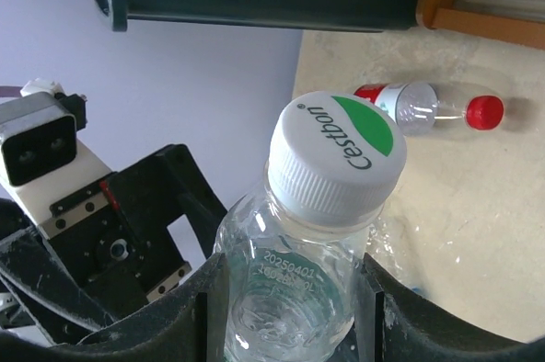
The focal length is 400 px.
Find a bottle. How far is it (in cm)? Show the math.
Location: (428, 107)
Opposite edges: (428, 84), (431, 131)
Size in the image = sqrt((431 - 428)**2 + (131 - 84)**2) = 47 px
True size ~ 5.3 cm
Depth = focal length * true size / size in the image = 400 * 5.3 / 47 = 45.1 cm
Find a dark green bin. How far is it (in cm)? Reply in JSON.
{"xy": [339, 10], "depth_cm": 41.8}
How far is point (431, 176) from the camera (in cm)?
48.7
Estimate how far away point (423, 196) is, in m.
0.501
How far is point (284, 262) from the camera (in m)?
0.123
